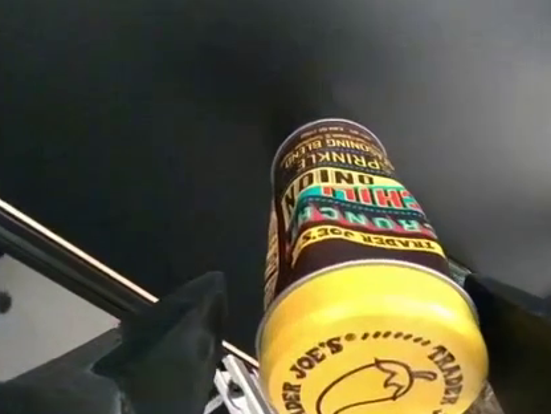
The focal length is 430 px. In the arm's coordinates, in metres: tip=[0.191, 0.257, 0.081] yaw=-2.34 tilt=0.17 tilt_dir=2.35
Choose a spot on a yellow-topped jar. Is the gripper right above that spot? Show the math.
Yellow-topped jar: pixel (370, 361)
Where the gripper would land: (350, 291)
Gap right in the image ≈ 0.001 m
Gap up in the image ≈ 0.006 m (measured in the arm's xy plane; from this camera angle, the point appears below the landing spot)
Image right, in the arm's axes = (cos(yaw), sin(yaw)) = (cos(-2.34), sin(-2.34)) = (-0.696, -0.718)
Image up, in the arm's axes = (-sin(yaw), cos(yaw)) = (0.718, -0.696)
Move = gap right × image right + gap up × image up = 0.001 × (-0.696, -0.718) + 0.006 × (0.718, -0.696) = (0.004, -0.005) m
Target = tip + move = (0.191, 0.257) + (0.004, -0.005) = (0.195, 0.252) m
Length of the move = √(0.004² + (-0.005)²) = 0.006 m
Lined up (within 0.02 m)? 0.006 < 0.02, so yes
